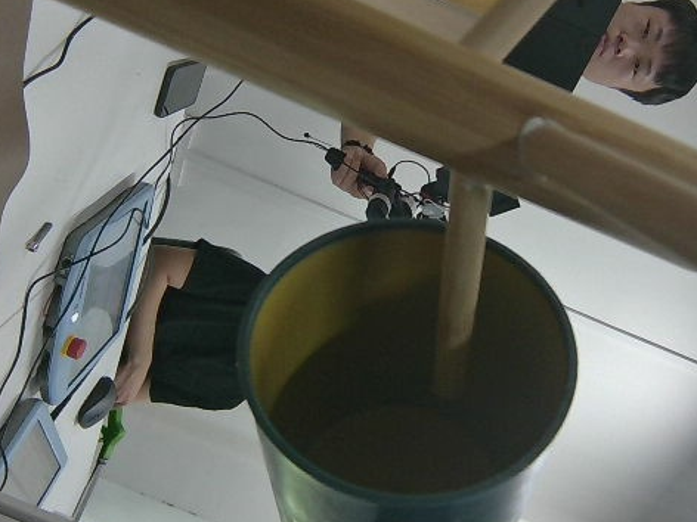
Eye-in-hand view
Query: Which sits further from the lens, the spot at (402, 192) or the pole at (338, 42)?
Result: the spot at (402, 192)
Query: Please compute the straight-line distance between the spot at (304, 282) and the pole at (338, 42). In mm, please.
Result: 71 mm
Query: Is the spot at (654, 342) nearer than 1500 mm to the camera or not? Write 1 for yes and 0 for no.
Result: 0
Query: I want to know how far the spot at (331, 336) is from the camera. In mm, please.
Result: 202 mm
